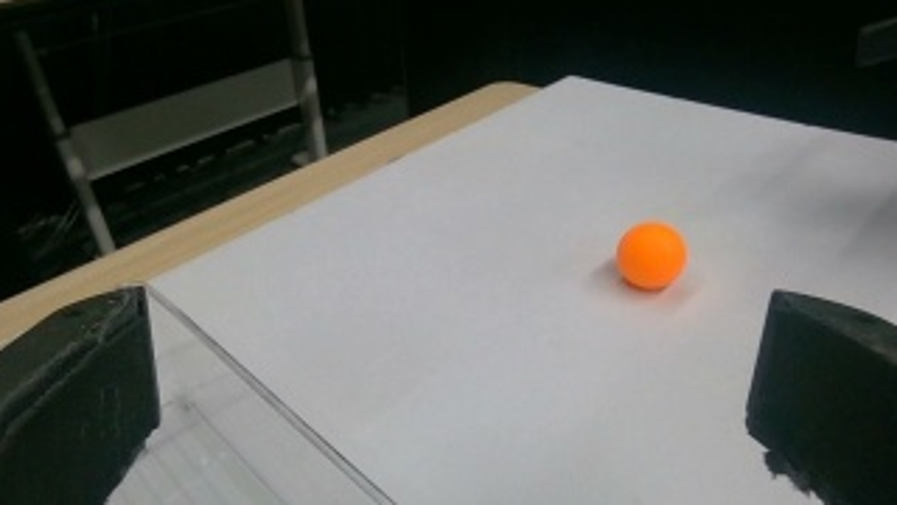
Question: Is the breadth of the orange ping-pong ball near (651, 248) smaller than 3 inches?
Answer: yes

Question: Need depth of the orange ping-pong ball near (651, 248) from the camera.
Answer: 14.2 inches

